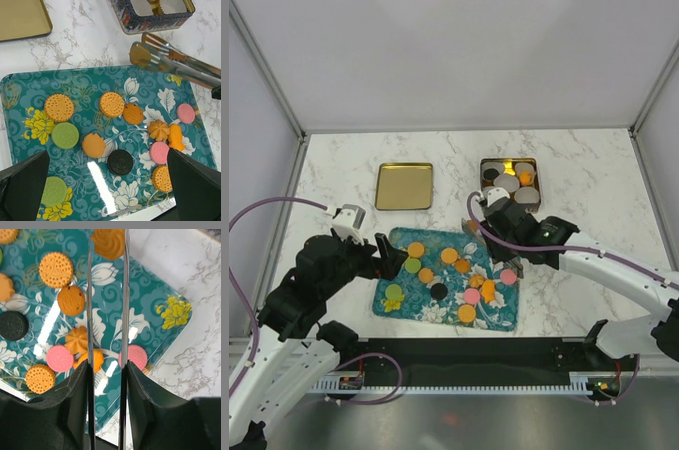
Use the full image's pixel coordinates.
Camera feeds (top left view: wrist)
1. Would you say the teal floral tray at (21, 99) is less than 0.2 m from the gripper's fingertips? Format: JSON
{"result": false}
